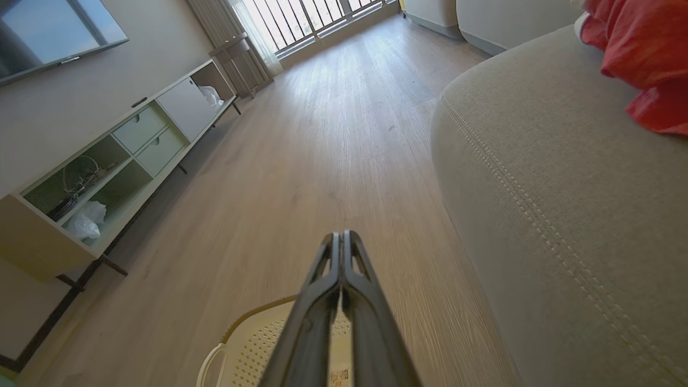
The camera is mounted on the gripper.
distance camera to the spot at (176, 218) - 1.4 meters.
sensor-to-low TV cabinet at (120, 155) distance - 1.4 meters.
